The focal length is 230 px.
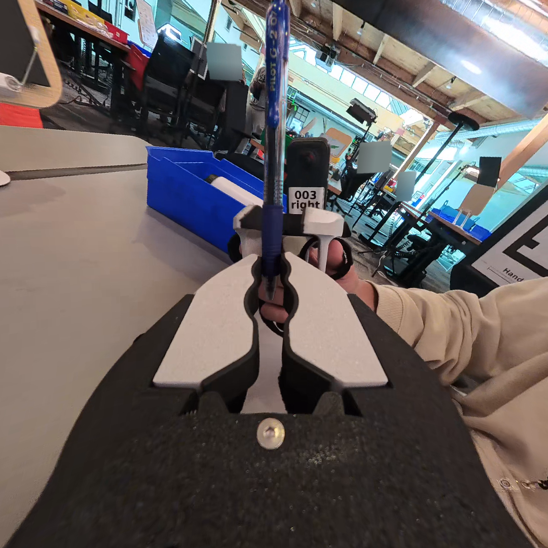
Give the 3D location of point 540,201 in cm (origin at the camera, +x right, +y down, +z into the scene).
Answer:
(63.5, -17.1, 54.7)

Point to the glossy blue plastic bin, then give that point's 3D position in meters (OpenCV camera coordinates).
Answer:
(189, 189), at (-0.141, -0.141, 0.385)

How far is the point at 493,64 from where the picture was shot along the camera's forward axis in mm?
2921

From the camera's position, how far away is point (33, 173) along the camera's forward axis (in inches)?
14.08

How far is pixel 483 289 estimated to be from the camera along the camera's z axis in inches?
24.93

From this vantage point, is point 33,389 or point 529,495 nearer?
point 33,389

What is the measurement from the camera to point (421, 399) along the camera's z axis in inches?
2.31

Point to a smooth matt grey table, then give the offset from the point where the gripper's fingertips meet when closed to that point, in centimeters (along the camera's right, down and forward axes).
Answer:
(74, 267), offset (-22.8, 0.2, 12.1)

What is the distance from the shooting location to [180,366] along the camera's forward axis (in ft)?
0.219

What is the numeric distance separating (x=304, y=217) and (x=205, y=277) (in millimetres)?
258

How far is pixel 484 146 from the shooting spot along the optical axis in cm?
476.3

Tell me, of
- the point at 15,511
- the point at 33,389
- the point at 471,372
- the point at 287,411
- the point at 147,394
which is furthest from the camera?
the point at 471,372

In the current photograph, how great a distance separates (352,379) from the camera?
0.063m

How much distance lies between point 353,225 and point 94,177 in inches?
171.30

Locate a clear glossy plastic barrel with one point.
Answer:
(274, 166)

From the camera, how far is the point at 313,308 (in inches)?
3.44

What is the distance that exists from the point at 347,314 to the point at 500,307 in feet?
1.361

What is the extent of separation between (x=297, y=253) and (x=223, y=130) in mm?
2083

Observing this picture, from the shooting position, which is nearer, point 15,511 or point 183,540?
point 183,540

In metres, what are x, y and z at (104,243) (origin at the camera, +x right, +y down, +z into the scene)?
(-0.229, -0.041, 0.311)
